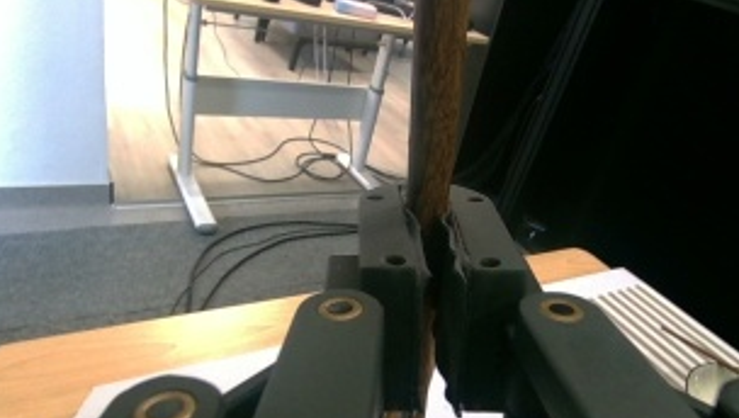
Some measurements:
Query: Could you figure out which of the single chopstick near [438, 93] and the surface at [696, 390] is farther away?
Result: The surface at [696, 390]
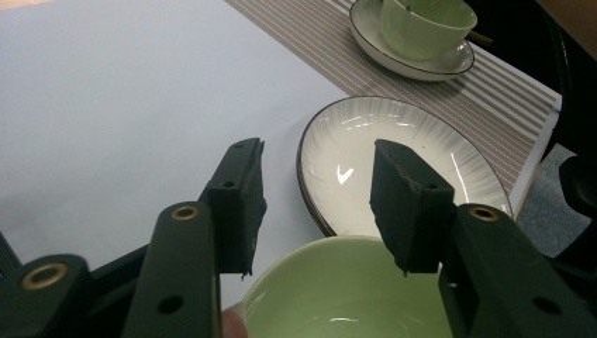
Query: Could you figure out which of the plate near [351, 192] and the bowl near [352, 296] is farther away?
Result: The plate
